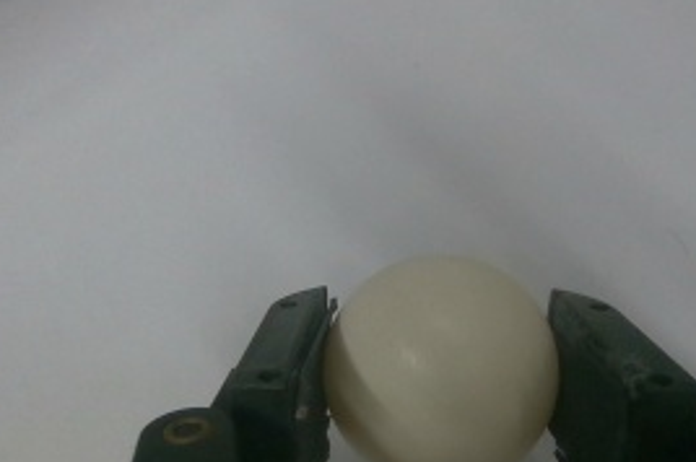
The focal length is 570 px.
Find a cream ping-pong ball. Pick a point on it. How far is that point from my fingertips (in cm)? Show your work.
Where the fingertips would meet: pixel (425, 338), depth ≈ 11.2 cm
Cream ping-pong ball: pixel (437, 406), depth ≈ 7.7 cm
Ahead = object depth - fingertip depth = 7.7 - 11.2 = -3.5 cm
Right of the fingertips ≈ -0.1 cm
Down from the fingertips ≈ 0.7 cm
Straight-line distance = √(ahead² + right² + down²) = √((-3.5)² + (-0.1)² + 0.7²) = 3.6 cm
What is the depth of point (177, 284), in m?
0.149
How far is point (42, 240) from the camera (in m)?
0.155
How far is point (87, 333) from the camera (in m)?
0.145
